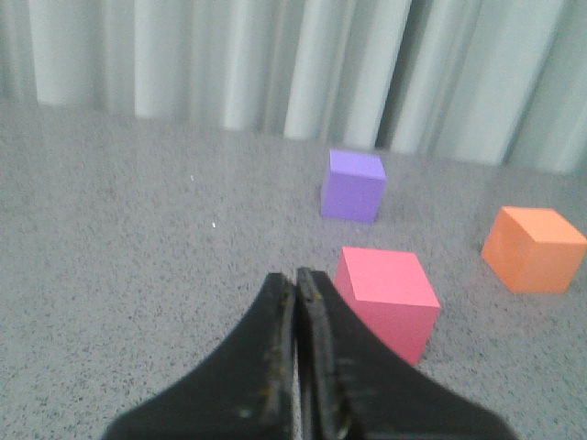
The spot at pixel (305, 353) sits 9.8 cm from the camera.
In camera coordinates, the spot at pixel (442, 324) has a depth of 38.0 cm.
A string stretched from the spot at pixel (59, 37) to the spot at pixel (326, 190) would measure 44.8 cm.
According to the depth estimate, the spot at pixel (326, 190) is 49.5 cm from the camera.
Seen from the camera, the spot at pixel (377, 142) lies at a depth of 74.4 cm.
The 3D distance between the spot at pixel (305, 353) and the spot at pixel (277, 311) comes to 1.1 cm.
